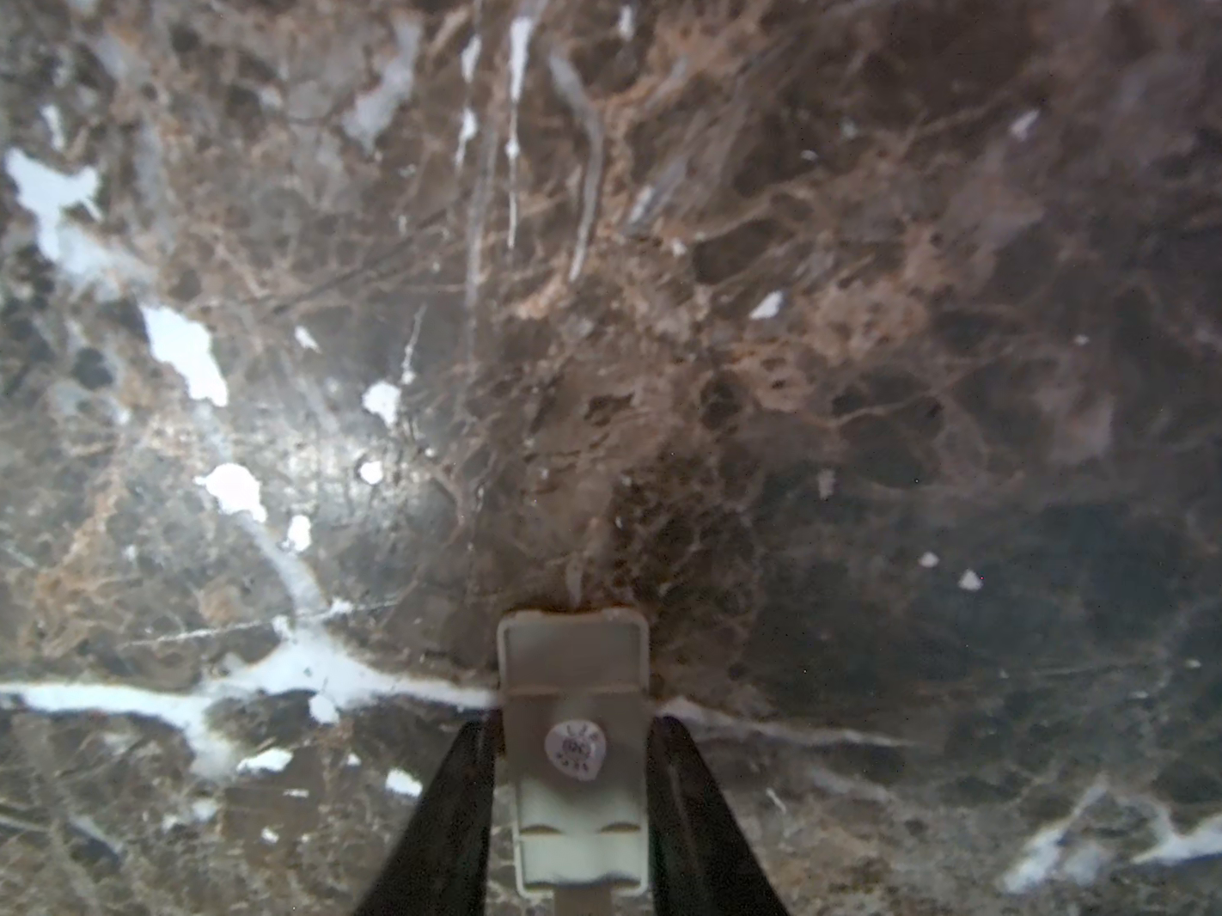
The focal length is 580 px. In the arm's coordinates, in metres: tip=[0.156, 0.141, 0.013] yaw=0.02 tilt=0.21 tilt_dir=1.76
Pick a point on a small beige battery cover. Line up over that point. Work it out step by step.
Small beige battery cover: at (574, 669)
Going straight down, the gripper lands at: (559, 750)
Error right in the picture ≈ 0.002 m
Error up in the picture ≈ 0.013 m
Picture right, in the arm's axes = (cos(yaw), sin(yaw)) = (cos(0.02), sin(0.02)) = (1.000, 0.020)
Picture up, in the arm's axes = (-sin(yaw), cos(yaw)) = (-0.020, 1.000)
Move = error right · picture right + error up · picture up = 0.002 · (1.000, 0.020) + 0.013 · (-0.020, 1.000) = (0.002, 0.013) m
New position = tip + move = (0.156, 0.141) + (0.002, 0.013) = (0.158, 0.154) m
Distance to move = √(0.002² + 0.013²) = 0.013 m
Lined up before the move (within 0.02 m)? 0.013 < 0.02, so yes
